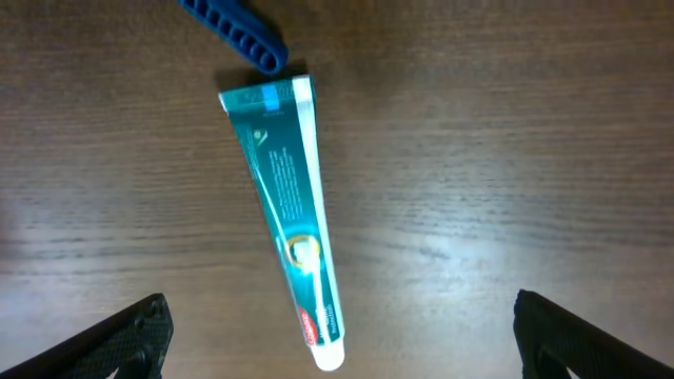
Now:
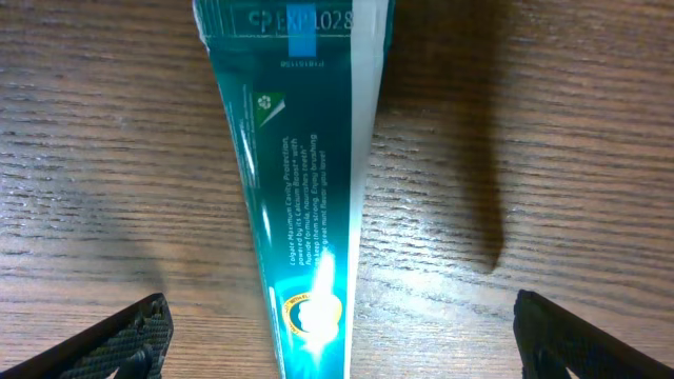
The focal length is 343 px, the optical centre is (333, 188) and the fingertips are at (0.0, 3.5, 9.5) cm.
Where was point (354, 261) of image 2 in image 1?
[322, 216]
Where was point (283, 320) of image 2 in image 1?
[287, 257]
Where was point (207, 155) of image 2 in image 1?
[235, 167]
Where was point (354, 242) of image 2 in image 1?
[319, 204]
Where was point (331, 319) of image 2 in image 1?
[314, 253]
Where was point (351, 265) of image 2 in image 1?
[320, 219]
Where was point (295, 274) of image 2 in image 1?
[288, 225]
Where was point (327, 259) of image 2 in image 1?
[304, 215]
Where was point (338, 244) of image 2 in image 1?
[309, 206]
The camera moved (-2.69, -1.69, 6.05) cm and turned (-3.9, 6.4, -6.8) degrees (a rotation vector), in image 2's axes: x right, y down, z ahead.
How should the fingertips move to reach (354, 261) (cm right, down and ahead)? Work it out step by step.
In image 1: (322, 216)
Lens distortion: small
With the camera's turn undone = (322, 216) rotated by (3.9, -6.4, 6.8) degrees = (282, 189)
Disparity in x = 282 - 354 = -72 px
Pixels from centre = 282 - 333 = -51 px
Depth = (focal length × move right - pixels from centre × move ahead) / disparity = (343 × (-2.69) - (-51) × 6.05) / (-72) = (-922.67 - (-308.55)) / (-72) = -614.12 / (-72) = 8.5 cm
Right of the camera = (x - centre x) × depth / focal length = (354 - 333) × 8.5 / 343 = 0.5 cm
Down from the camera = (y - centre y) × depth / focal length = (261 - 188) × 8.5 / 343 = 1.8 cm
From the fingertips = (right, down, depth) - fingertips = (0.5, 1.8, 8.5) - (0.0, 3.5, 9.5) = (0.5, -1.7, -1.0) cm
Between the fingers? no
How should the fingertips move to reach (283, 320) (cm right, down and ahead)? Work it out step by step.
In image 1: (287, 257)
Lens distortion: small
With the camera's turn undone = (287, 257) rotated by (3.9, -6.4, 6.8) degrees = (241, 226)
Disparity in y = 226 - 320 = -94 px
Pixels from centre = 226 - 188 = 38 px
Depth = (focal length × move down - pixels from centre × move ahead) / disparity = (343 × (-1.69) - 38 × 6.05) / (-94) = (-579.67 - 229.9) / (-94) = -809.57 / (-94) = 8.6 cm
Right of the camera = (x - centre x) × depth / focal length = (283 - 333) × 8.6 / 343 = -1.3 cm
Down from the camera = (y - centre y) × depth / focal length = (320 - 188) × 8.6 / 343 = 3.3 cm
From the fingertips = (right, down, depth) - fingertips = (-1.3, 3.3, 8.6) - (0.0, 3.5, 9.5) = (-1.3, -0.2, -0.9) cm
Between the fingers? yes
